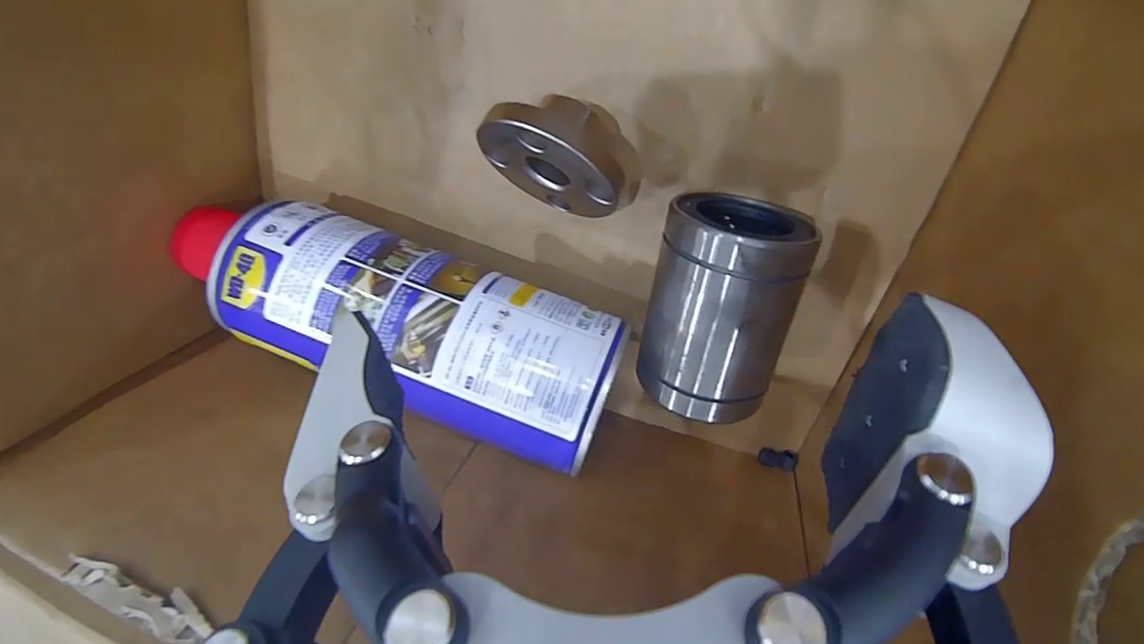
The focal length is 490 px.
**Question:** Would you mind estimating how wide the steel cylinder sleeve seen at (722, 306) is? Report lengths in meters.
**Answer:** 0.049

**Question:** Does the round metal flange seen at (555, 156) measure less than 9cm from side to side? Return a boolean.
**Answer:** true

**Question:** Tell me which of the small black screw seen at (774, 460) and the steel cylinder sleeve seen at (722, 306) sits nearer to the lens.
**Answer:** steel cylinder sleeve

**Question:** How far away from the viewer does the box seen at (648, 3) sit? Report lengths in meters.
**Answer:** 0.168

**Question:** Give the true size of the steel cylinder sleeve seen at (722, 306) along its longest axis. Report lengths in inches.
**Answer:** 3.2

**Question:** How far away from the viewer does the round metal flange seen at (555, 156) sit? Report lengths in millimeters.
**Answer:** 166

